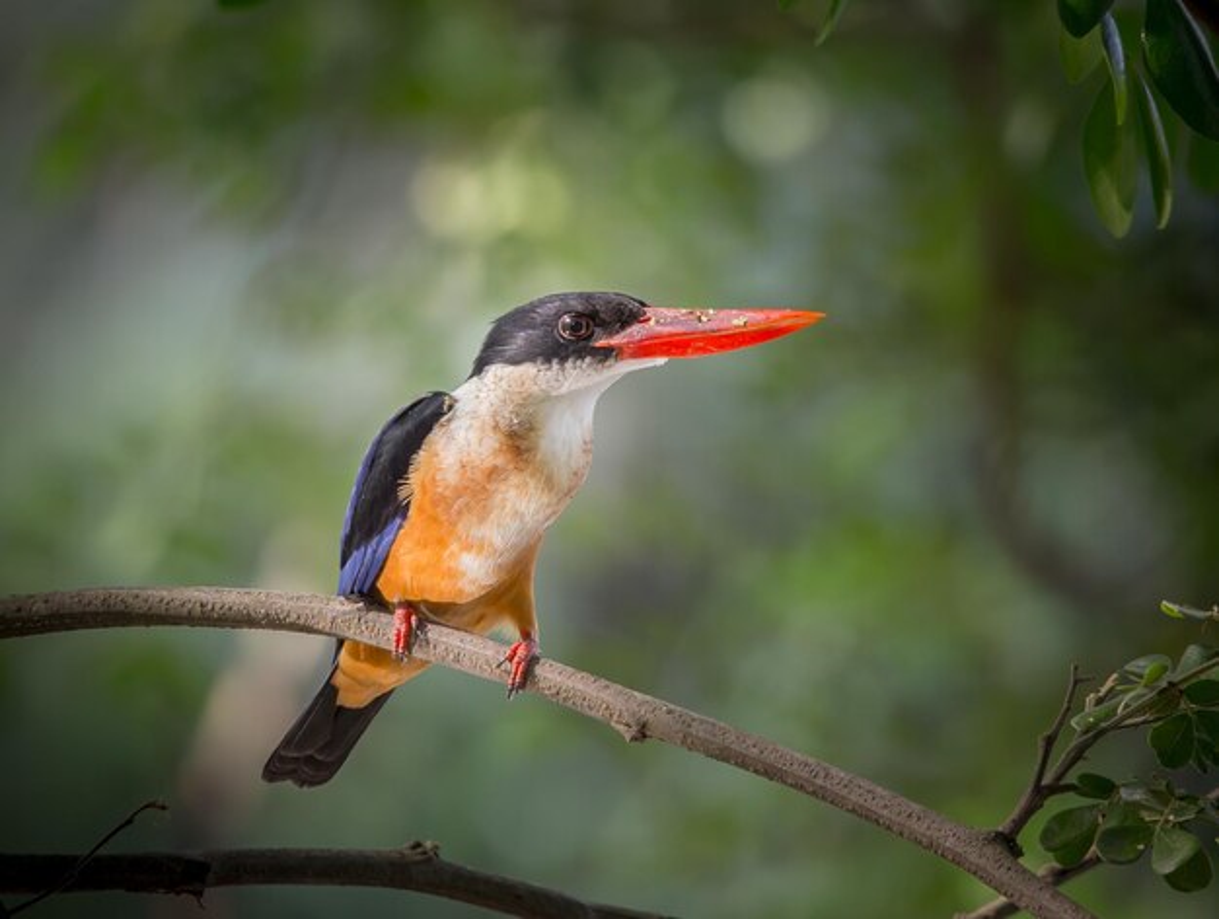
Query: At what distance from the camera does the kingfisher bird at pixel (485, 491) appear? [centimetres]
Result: Depth: 68.2 centimetres.
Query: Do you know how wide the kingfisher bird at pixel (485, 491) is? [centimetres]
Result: Something like 6.3 centimetres.
